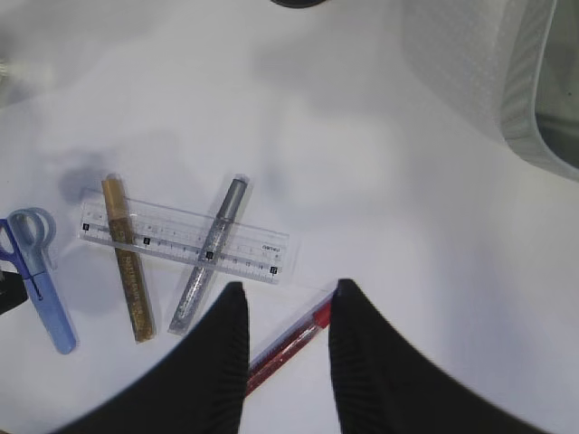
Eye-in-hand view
Query: Length of the straight line joining the ruler @ (186, 240) and the red glue @ (290, 347)?
[A] 222 mm [B] 114 mm
Result: B
Query: Estimate the distance from the camera to the ruler @ (186, 240).
[A] 170 mm [B] 344 mm [C] 697 mm
Result: B
Query: I want to know how far the red glue @ (290, 347) is from the camera.
[A] 112 mm [B] 194 mm [C] 335 mm
Result: C
Query: What depth does the camera see the point at (277, 348) at?
[A] 541 mm [B] 211 mm [C] 338 mm [D] 131 mm
Result: C
Query: What depth would a depth sensor at the camera report for the point at (372, 372)?
[A] 76 mm [B] 162 mm [C] 349 mm [D] 35 mm
Result: A
Query: I'd like to know which is nearer the camera: the point at (441, 372) or the point at (175, 63).
[A] the point at (441, 372) [B] the point at (175, 63)
Result: A
Query: How far is the point at (175, 63) away from the point at (1, 28)?
[A] 154 mm [B] 16 mm [C] 34 mm [D] 73 mm
Result: A
